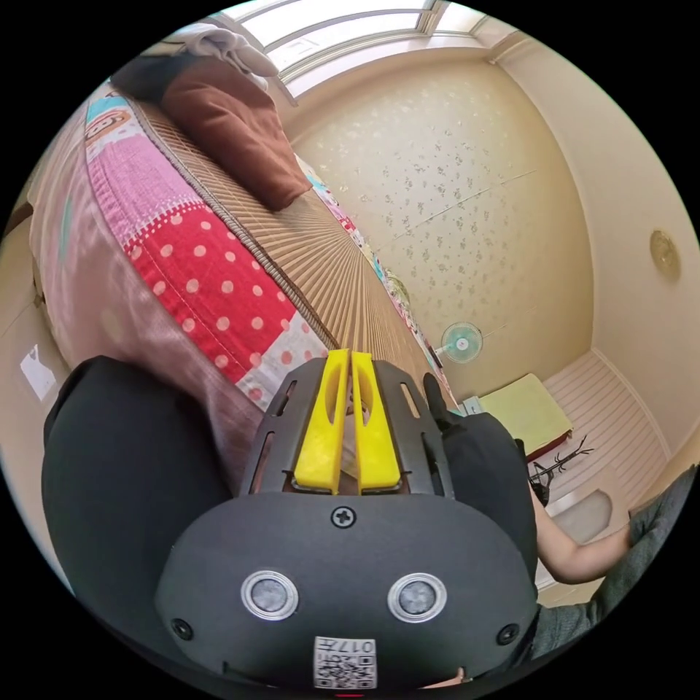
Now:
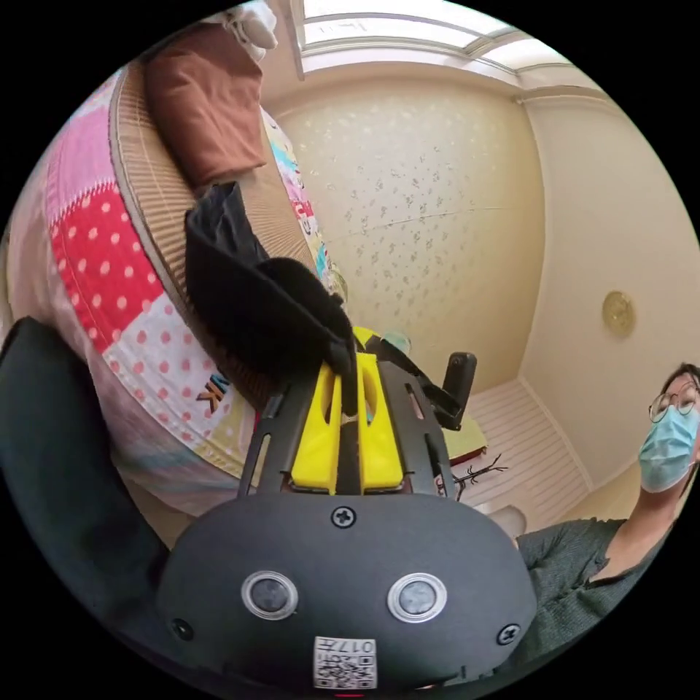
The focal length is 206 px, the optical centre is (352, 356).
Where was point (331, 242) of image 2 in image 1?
[380, 250]
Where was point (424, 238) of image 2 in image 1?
[467, 223]
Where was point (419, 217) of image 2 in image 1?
[457, 204]
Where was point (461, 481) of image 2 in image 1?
[549, 471]
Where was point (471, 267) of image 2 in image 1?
[520, 241]
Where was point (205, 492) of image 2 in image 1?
hidden
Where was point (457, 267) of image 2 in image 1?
[507, 244]
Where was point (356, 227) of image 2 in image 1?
[400, 229]
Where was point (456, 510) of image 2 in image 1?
on the gripper
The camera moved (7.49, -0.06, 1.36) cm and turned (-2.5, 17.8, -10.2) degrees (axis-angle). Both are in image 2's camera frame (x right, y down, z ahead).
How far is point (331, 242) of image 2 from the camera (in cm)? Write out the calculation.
Match in image 1: (380, 250)
Lens distortion: too large to triangulate
Depth ≈ 148.3 cm
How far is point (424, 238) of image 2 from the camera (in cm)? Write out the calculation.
Match in image 1: (467, 223)
Lens distortion: too large to triangulate
Depth ≈ 148.2 cm
